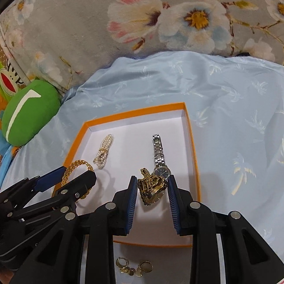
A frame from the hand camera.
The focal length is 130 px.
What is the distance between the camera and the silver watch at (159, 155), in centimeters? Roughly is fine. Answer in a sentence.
The distance from the camera to the silver watch at (159, 155) is 18 centimeters.
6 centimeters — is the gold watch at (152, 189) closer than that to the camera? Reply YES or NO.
NO
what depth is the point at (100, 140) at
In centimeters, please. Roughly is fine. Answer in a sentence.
In camera coordinates, the point at (100, 140) has a depth of 26 centimeters.
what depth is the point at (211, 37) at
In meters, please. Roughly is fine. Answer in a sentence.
The depth of the point at (211, 37) is 0.27 meters.
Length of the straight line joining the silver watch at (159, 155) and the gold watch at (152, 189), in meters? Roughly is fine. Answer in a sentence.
The vector from the silver watch at (159, 155) to the gold watch at (152, 189) has a length of 0.07 meters.
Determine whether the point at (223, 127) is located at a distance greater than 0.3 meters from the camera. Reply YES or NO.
NO
